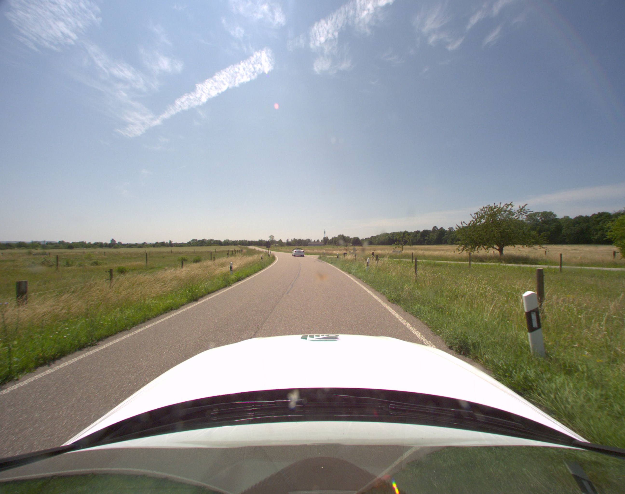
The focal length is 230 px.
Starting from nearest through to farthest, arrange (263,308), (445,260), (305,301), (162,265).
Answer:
(263,308) < (305,301) < (445,260) < (162,265)

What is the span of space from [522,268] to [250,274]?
71.2ft

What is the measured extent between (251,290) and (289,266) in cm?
1191

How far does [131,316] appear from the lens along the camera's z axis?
5407 mm

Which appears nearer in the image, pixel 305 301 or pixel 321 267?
pixel 305 301

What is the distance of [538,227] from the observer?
2542cm

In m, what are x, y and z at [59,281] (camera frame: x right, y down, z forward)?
(-20.62, 2.80, 18.72)

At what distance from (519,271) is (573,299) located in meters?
14.9

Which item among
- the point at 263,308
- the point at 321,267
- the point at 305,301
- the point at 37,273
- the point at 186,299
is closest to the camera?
the point at 263,308

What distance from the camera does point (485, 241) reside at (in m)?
28.0

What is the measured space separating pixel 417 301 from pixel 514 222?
82.5 feet

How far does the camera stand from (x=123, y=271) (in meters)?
22.2

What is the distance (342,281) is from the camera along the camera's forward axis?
11.1 meters

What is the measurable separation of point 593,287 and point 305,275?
14.1m

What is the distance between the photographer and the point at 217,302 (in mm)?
7501

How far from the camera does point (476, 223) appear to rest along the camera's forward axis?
2710 cm

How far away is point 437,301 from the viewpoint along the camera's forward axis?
6.24m

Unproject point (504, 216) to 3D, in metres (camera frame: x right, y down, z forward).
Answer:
(19.67, -3.00, 24.59)

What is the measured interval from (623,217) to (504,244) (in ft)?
32.2

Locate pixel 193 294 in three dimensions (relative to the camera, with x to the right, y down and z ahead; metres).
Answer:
(-4.12, 1.61, 7.79)

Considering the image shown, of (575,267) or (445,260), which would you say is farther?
(445,260)

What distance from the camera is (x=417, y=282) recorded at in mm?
10471

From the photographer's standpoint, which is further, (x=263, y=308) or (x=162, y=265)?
(x=162, y=265)
